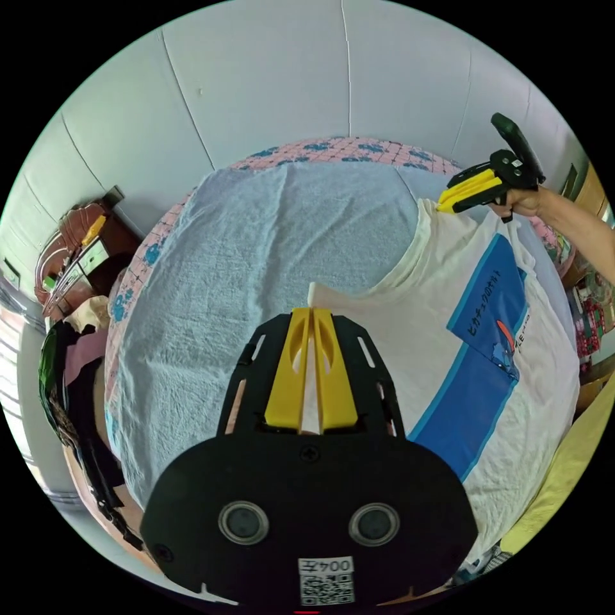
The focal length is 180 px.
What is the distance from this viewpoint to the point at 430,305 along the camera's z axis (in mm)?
247

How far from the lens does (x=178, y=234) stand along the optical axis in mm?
351

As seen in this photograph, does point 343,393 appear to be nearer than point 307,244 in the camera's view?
Yes

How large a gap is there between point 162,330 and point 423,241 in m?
0.522

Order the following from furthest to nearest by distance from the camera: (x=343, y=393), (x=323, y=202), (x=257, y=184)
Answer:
(x=257, y=184)
(x=323, y=202)
(x=343, y=393)

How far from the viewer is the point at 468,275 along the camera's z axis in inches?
10.02

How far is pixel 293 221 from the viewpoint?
13.28 inches

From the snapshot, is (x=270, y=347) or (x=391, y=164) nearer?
(x=270, y=347)

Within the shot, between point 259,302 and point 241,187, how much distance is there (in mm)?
371

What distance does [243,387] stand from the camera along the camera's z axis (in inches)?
2.75

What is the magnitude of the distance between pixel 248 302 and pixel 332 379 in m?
0.239

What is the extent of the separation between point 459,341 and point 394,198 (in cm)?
34.2

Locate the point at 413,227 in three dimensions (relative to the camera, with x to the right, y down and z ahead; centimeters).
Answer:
(21.3, -17.9, 31.5)

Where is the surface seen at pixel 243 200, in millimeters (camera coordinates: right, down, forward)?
(-168, -285, 383)

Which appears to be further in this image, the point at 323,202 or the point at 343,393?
the point at 323,202

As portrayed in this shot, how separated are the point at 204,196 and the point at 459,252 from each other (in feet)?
2.094

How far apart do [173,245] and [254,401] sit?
1.490 ft

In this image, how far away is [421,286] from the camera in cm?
26.9

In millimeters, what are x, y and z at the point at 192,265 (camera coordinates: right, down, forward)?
(-248, -101, 324)

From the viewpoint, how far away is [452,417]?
18.7 centimetres

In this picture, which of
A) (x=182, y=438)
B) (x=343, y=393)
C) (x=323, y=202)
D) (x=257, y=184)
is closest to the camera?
(x=343, y=393)

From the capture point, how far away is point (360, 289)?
27.6 centimetres

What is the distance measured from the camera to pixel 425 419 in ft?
0.634
